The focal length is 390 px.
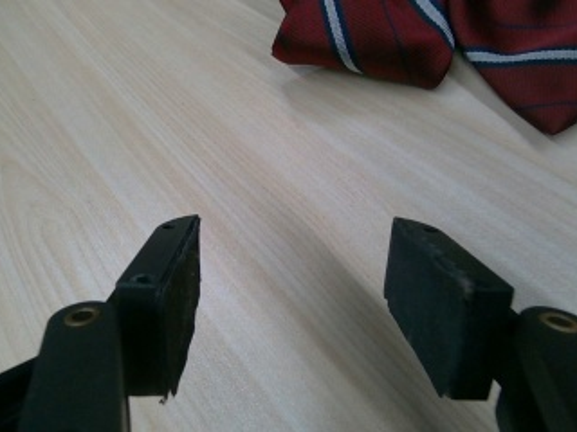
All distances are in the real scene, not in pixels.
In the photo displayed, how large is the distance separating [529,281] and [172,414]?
0.128m

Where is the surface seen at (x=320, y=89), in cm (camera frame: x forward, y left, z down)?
(16.8, -1.3, -5.4)

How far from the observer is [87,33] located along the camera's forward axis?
0.212 meters

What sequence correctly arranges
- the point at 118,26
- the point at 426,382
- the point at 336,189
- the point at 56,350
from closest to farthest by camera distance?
the point at 56,350
the point at 426,382
the point at 336,189
the point at 118,26

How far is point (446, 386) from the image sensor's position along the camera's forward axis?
0.250 feet

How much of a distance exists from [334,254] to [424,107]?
0.221 ft

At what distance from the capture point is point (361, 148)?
0.155 metres

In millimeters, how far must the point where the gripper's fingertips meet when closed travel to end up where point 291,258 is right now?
36

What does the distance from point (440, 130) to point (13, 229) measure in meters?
0.196

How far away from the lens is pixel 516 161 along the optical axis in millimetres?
142

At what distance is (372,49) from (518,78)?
5.1cm

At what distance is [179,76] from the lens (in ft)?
0.614

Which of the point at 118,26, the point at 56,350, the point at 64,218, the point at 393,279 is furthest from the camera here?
the point at 118,26

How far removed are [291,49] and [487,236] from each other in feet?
0.320

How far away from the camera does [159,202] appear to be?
167 mm

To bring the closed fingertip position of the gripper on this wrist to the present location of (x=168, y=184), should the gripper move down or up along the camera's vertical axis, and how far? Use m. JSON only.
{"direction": "up", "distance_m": 0.020}

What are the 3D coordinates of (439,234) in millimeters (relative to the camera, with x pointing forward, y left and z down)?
(91, -33, 4)

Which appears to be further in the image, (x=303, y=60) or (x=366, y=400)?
(x=303, y=60)

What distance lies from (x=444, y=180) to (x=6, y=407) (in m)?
0.139

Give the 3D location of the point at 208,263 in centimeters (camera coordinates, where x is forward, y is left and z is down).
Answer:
(15.3, 3.2, 1.9)

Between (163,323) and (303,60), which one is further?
(303,60)

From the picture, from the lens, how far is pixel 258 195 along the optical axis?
15.8 cm

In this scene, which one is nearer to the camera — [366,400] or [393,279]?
[393,279]

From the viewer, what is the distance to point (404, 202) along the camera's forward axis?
145 mm

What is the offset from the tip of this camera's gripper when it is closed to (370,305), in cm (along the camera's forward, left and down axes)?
(2.4, -2.8, 2.4)

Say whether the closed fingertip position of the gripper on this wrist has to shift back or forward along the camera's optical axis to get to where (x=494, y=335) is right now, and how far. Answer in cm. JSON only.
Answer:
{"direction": "back", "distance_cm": 4.2}

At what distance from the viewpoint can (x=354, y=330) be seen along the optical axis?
13.5 centimetres
